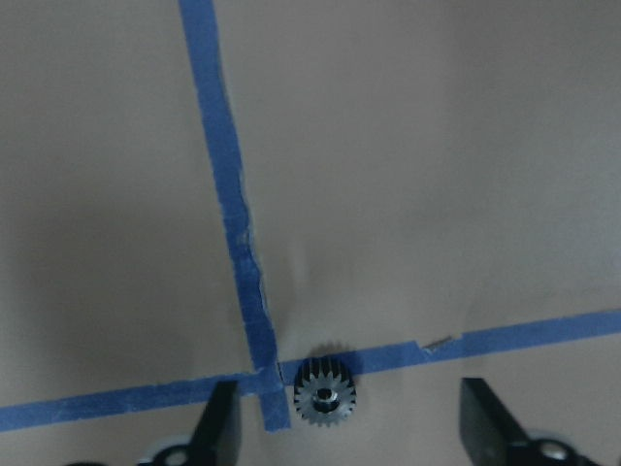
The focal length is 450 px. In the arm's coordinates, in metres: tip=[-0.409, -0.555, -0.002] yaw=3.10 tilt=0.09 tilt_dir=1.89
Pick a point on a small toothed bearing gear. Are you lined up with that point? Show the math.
Small toothed bearing gear: pixel (324, 390)
Spot straight below the gripper: (348, 396)
Error right in the picture ≈ -0.009 m
Error up in the picture ≈ 0.003 m
Picture right, in the arm's axes = (cos(yaw), sin(yaw)) = (cos(3.10), sin(3.10)) = (-0.999, 0.042)
Picture up, in the arm's axes = (-sin(yaw), cos(yaw)) = (-0.042, -0.999)
Move = error right × picture right + error up × picture up = -0.009 × (-0.999, 0.042) + 0.003 × (-0.042, -0.999) = (0.009, -0.003) m
Target = tip + move = (-0.409, -0.555) + (0.009, -0.003) = (-0.400, -0.558) m
Length of the move = √(0.009² + (-0.003)²) = 0.009 m
Lined up (within 0.02 m)? 0.009 < 0.02, so yes
